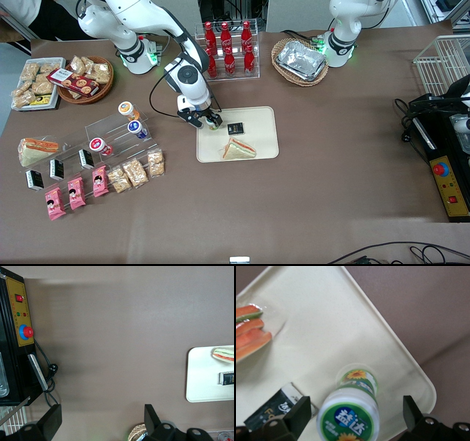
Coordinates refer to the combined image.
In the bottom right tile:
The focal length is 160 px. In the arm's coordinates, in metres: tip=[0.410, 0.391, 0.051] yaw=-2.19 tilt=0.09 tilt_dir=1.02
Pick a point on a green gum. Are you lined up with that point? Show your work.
Green gum: at (352, 408)
Going straight down, the gripper lands at: (358, 397)
Gap right in the image ≈ 0.000 m
Gap up in the image ≈ 0.004 m
Image right, in the arm's axes = (cos(yaw), sin(yaw)) = (cos(-2.19), sin(-2.19)) = (-0.580, -0.814)
Image up, in the arm's axes = (-sin(yaw), cos(yaw)) = (0.814, -0.580)
Move = gap right × image right + gap up × image up = 0.000 × (-0.580, -0.814) + 0.004 × (0.814, -0.580) = (0.003, -0.002) m
Target = tip + move = (0.410, 0.391) + (0.003, -0.002) = (0.413, 0.389) m
Distance to move = √(0.003² + (-0.002)²) = 0.004 m
Lined up (within 0.02 m)? 0.004 < 0.02, so yes
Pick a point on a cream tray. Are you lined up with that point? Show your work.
Cream tray: at (337, 318)
Going straight down, the gripper lands at: (358, 397)
Gap right in the image ≈ -0.032 m
Gap up in the image ≈ 0.078 m
Image right, in the arm's axes = (cos(yaw), sin(yaw)) = (cos(-2.19), sin(-2.19)) = (-0.580, -0.814)
Image up, in the arm's axes = (-sin(yaw), cos(yaw)) = (0.814, -0.580)
Move = gap right × image right + gap up × image up = -0.032 × (-0.580, -0.814) + 0.078 × (0.814, -0.580) = (0.082, -0.019) m
Target = tip + move = (0.410, 0.391) + (0.082, -0.019) = (0.492, 0.372) m
Distance to move = √(0.082² + (-0.019)²) = 0.084 m
Lined up (within 0.02 m)? 0.084 ≥ 0.02, so no
